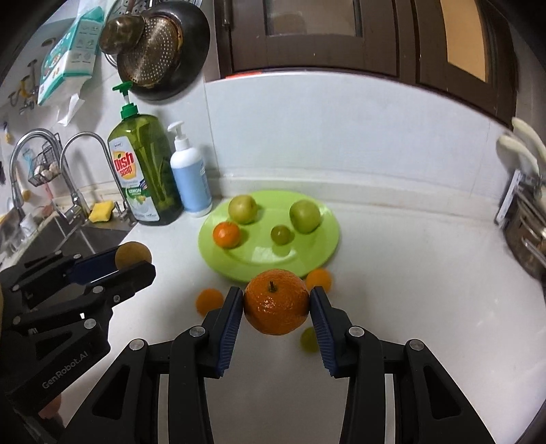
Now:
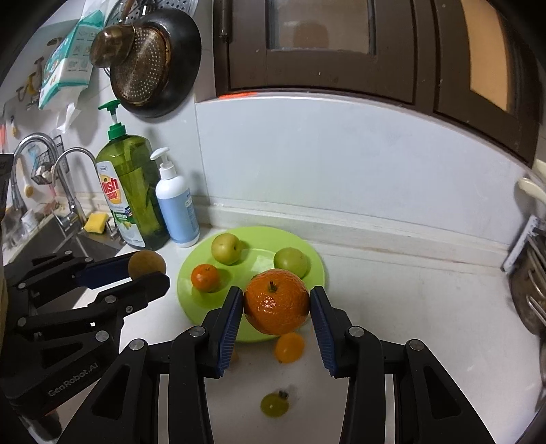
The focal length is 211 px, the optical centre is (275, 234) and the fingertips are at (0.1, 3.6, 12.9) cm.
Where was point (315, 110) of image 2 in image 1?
[314, 85]
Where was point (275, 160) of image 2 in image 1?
[281, 128]
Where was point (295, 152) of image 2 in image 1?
[298, 120]
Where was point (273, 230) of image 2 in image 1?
[283, 192]
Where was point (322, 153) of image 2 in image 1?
[323, 121]
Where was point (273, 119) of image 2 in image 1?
[278, 93]
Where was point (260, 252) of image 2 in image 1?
[274, 211]
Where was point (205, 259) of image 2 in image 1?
[224, 219]
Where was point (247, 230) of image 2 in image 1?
[259, 194]
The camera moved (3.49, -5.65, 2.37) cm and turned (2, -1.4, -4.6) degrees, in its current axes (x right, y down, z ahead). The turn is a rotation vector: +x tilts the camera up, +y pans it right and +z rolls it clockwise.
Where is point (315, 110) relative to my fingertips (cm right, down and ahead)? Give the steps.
Same point in image 1: (314, 85)
Lens distortion: too large to triangulate
Estimated depth ≈ 26.2 cm
Right of the camera ≈ 5.7 cm
Down from the camera ≈ -17.9 cm
From the fingertips = (right, down, depth) - fingertips = (5.7, -17.9, 26.2) - (0.1, 3.6, 12.9) = (5.6, -21.5, 13.3) cm
Would the fingertips close on that exact spot? no
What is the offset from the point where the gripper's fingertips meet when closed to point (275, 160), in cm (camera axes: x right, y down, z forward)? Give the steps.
Same point in image 1: (281, 128)
Lens distortion: too large to triangulate
Estimated depth ≈ 32.7 cm
Right of the camera ≈ 0.0 cm
Down from the camera ≈ -12.1 cm
From the fingertips = (right, down, depth) - fingertips = (0.0, -12.1, 32.7) - (0.1, 3.6, 12.9) = (-0.1, -15.7, 19.8) cm
Would the fingertips close on that exact spot? no
